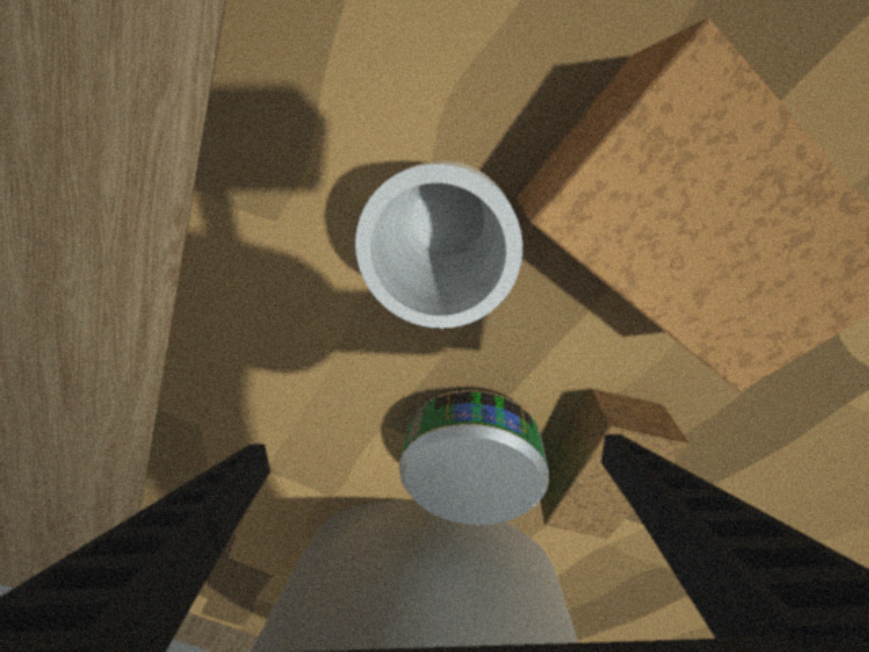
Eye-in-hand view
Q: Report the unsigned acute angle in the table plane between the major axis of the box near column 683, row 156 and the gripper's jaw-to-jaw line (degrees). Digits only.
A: 37
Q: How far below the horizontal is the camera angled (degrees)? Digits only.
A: 59
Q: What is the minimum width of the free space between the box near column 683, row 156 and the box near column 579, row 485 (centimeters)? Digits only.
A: 4
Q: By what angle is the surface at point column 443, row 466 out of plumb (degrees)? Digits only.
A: 90
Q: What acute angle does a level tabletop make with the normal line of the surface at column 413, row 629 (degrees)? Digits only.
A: 5
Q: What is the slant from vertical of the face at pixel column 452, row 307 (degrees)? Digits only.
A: 1
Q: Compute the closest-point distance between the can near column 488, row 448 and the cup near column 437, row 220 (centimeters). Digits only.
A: 7
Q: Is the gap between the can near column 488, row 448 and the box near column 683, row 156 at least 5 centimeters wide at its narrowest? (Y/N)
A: Y
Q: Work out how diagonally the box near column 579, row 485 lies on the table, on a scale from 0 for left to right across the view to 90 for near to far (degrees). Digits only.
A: 79
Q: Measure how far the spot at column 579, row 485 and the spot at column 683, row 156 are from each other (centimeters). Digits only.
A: 17
